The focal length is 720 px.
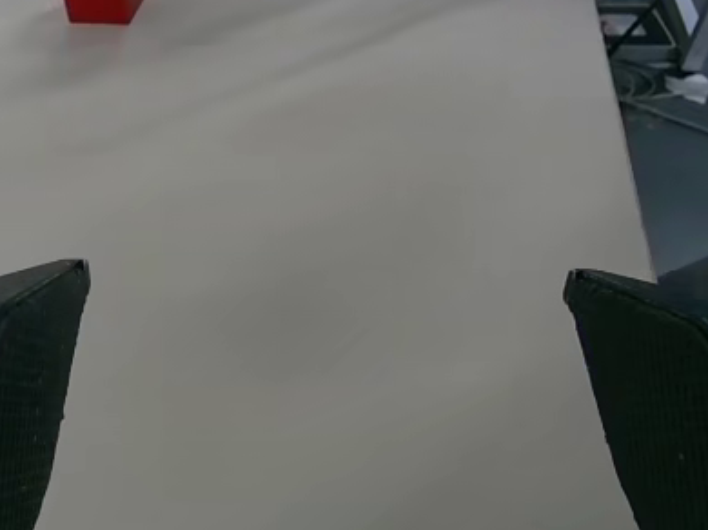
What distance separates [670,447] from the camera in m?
0.081

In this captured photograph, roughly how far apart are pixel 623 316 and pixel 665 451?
0.017 metres

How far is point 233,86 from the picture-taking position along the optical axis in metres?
0.314

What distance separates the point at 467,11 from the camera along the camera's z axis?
0.368 m

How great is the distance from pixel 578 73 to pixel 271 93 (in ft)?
0.457

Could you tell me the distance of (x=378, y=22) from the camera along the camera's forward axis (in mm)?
354

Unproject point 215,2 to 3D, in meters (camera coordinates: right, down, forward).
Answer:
(-0.072, -0.136, 0.362)

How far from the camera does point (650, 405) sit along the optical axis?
3.36 inches

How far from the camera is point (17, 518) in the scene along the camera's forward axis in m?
0.072

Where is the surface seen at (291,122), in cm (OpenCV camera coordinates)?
(-2.6, -6.0, 29.7)

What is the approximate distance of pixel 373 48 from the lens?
1.109 feet

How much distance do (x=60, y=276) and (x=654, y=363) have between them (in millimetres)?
72

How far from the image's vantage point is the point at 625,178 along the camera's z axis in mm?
286

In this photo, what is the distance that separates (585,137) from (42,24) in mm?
264

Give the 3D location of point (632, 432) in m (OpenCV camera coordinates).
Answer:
(0.033, 0.020, 0.090)

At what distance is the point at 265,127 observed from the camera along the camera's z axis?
11.61 inches

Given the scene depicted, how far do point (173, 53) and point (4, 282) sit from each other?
0.270 meters
